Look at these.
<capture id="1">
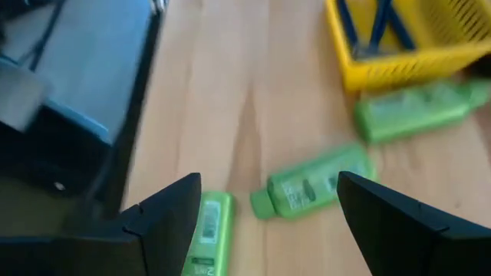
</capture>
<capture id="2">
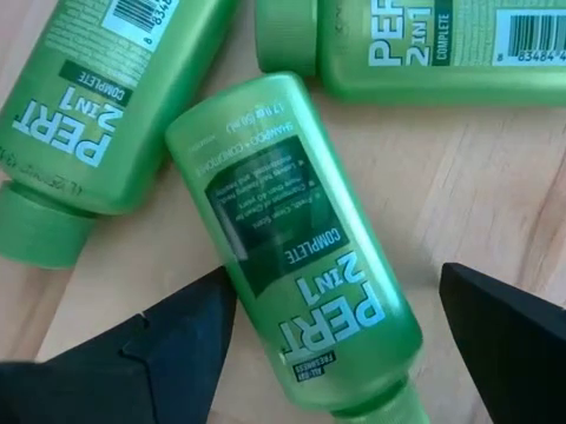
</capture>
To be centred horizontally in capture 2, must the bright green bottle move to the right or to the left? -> right
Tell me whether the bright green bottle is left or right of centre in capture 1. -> right
